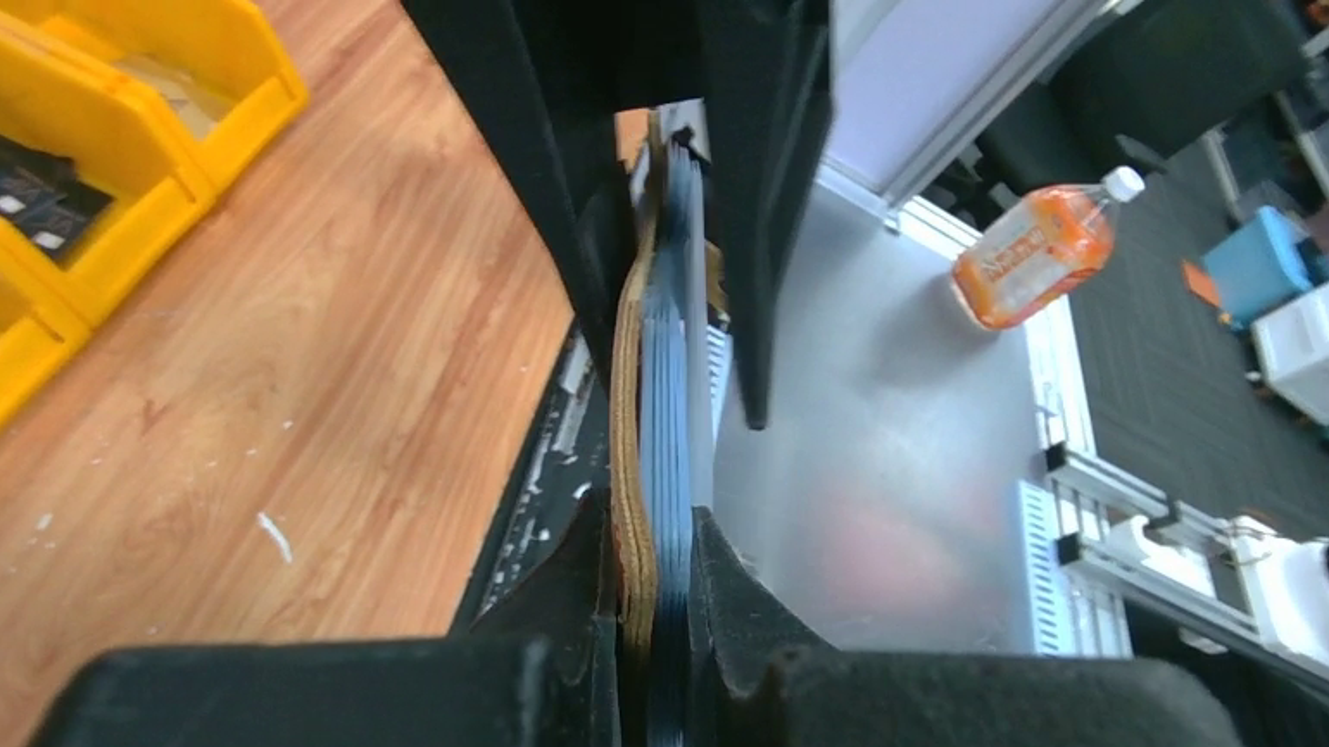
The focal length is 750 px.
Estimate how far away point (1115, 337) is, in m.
2.808
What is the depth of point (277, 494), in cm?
43.1
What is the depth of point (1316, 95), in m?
3.839
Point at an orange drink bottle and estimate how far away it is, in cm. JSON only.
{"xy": [1043, 251], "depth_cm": 75.5}
